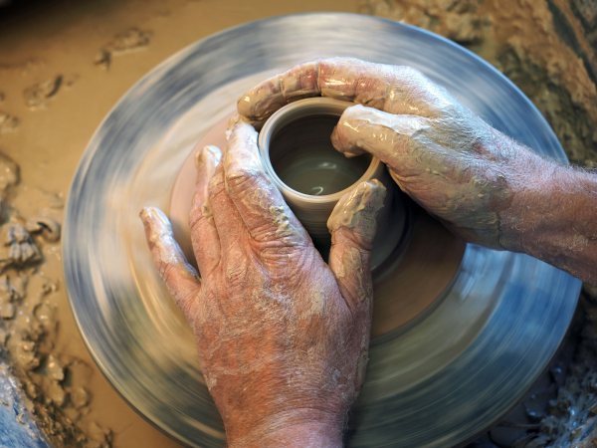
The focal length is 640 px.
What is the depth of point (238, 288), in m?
0.355
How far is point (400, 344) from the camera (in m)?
0.390
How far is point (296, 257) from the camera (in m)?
0.353
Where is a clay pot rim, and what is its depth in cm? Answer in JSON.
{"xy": [319, 109], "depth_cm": 37.6}
